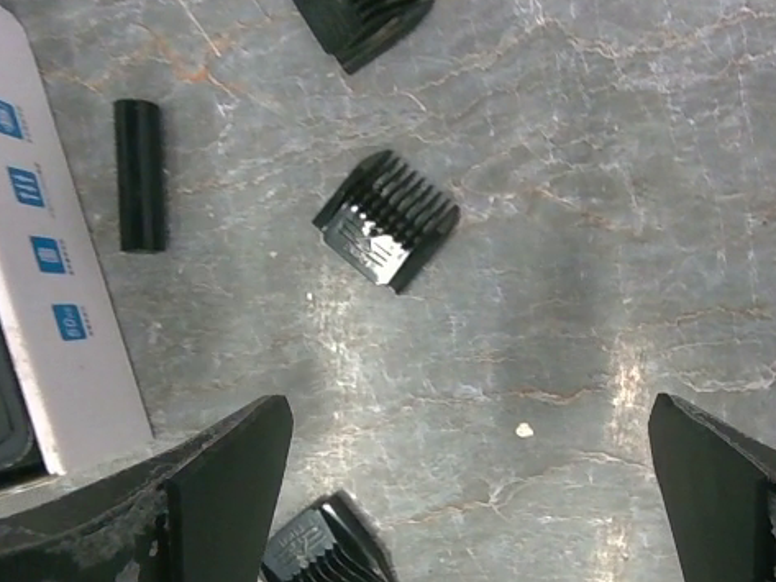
Question: When shrinking the frame from the right edge only, which survives the crop longest, the guard or the short black bar?
Answer: the short black bar

Question: Which way, right or left, would the guard travel in the picture if someone kicked it straight at the short black bar?
Answer: left

